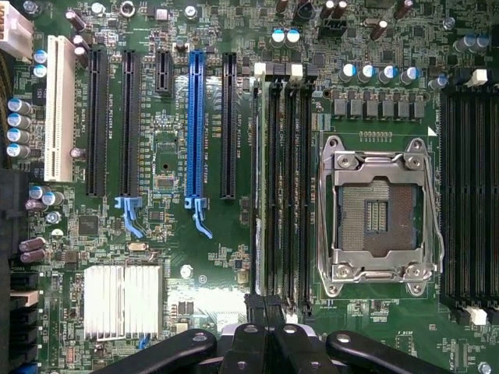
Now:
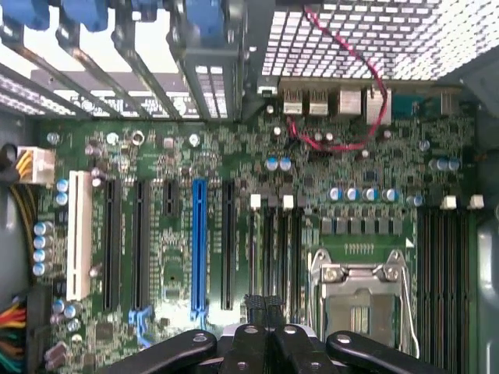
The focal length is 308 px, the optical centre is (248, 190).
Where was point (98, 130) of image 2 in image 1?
[82, 1]
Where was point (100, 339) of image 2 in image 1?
[84, 234]
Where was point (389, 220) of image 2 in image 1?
[409, 104]
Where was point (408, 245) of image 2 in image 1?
[430, 134]
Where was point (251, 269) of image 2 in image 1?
[254, 158]
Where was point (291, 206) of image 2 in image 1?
[300, 75]
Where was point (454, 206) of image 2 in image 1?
[484, 80]
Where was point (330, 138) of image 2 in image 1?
[343, 6]
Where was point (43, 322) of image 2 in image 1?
[18, 206]
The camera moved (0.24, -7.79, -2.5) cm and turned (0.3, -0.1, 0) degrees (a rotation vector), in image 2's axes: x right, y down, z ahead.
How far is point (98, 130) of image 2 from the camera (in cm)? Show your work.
Same point in image 1: (82, 1)
Lens distortion: small
Corrected for the turn = (82, 1) rotated by (-0.3, 0.1, 0) degrees = (83, 3)
Parallax in y = 3 − 130 = -127 px
Pixels from centre = 3 − 190 = -187 px
Depth = (focal length × move down − pixels from centre × move ahead) ÷ parallax = (308 × (-7.79) − (-187) × (-2.5)) ÷ (-127) = (-2399.32 − 467.5) ÷ (-127) = -2866.82 ÷ (-127) = 22.6 cm
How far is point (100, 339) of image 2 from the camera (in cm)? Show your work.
Same point in image 1: (84, 234)
Lens distortion: small
Corrected for the turn = (84, 234) rotated by (-0.3, 0.1, 0) degrees = (85, 236)
Parallax in y = 236 − 339 = -103 px
Pixels from centre = 236 − 190 = 46 px
Depth = (focal length × move down − pixels from centre × move ahead) ÷ parallax = (308 × (-7.79) − 46 × (-2.5)) ÷ (-103) = (-2399.32 − (-115)) ÷ (-103) = -2284.32 ÷ (-103) = 22.2 cm
